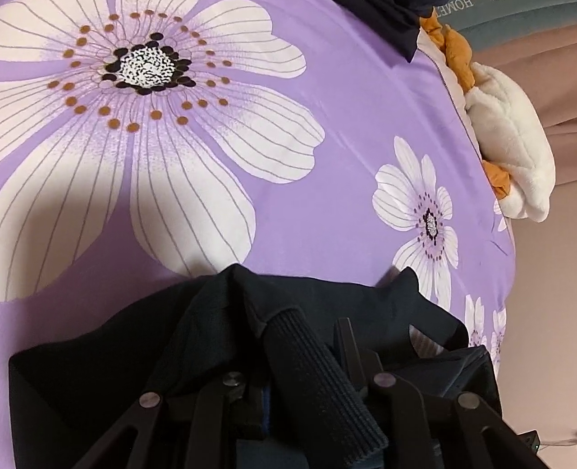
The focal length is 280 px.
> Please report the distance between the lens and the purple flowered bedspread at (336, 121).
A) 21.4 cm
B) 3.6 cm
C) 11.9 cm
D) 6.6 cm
A
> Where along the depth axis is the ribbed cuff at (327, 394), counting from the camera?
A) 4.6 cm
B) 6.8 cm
B
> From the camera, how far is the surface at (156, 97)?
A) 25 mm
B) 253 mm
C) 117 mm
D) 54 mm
C
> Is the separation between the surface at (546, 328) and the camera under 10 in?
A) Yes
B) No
B
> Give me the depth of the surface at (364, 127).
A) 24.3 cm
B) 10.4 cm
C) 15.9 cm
A
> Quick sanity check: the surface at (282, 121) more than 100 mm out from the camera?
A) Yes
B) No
A
